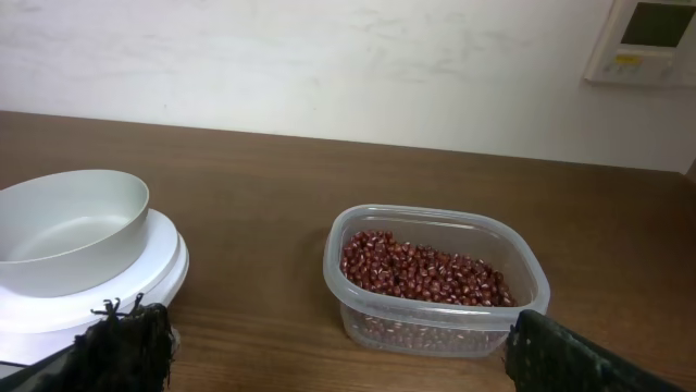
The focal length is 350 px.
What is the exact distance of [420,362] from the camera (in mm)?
274

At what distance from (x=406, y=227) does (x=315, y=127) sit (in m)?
0.352

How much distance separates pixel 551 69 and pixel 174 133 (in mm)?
627

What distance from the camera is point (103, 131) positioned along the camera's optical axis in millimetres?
591

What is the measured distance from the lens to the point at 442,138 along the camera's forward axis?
620 mm

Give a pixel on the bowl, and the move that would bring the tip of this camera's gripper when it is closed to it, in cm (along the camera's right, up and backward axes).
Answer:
[65, 228], offset (-24.6, 0.6, -21.4)

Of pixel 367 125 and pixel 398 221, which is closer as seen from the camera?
pixel 398 221

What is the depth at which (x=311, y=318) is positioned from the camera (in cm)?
30.1

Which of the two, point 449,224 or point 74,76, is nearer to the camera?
point 449,224

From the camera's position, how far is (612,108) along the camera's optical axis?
57.3 cm

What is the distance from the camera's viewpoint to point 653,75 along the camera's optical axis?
1.730ft

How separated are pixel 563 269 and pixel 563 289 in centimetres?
3.4

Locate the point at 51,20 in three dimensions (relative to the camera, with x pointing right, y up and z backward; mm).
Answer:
(-464, 277, -553)

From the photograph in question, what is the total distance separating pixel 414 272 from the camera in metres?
0.290

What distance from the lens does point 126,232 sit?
0.257m

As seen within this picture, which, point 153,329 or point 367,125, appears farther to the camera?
point 367,125

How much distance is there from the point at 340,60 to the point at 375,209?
1.104 feet

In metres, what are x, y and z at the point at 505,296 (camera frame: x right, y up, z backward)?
(0.125, -0.079, -0.275)

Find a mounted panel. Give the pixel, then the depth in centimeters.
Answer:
(647, 39), 50.1 centimeters
